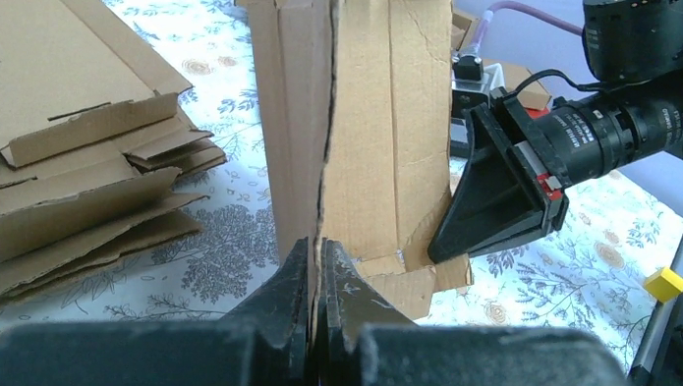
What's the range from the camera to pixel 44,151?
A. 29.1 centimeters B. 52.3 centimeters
A. 29.1 centimeters
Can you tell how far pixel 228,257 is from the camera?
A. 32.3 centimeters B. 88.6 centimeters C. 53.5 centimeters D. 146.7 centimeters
A. 32.3 centimeters
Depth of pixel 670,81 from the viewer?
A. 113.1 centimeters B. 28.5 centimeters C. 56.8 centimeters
B. 28.5 centimeters
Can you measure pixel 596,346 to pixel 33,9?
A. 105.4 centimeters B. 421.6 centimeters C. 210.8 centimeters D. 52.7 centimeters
D. 52.7 centimeters
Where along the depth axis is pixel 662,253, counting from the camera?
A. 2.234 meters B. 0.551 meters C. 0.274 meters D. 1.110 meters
B. 0.551 meters
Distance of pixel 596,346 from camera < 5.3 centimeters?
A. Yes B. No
A. Yes
